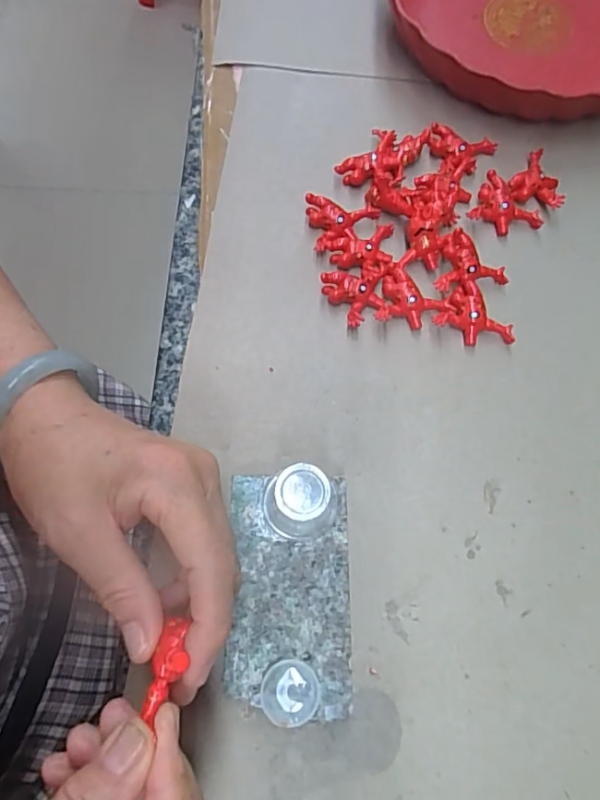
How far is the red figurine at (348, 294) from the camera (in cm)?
32.7
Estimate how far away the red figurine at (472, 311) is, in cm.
32.7
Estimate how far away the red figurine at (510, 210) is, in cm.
35.3
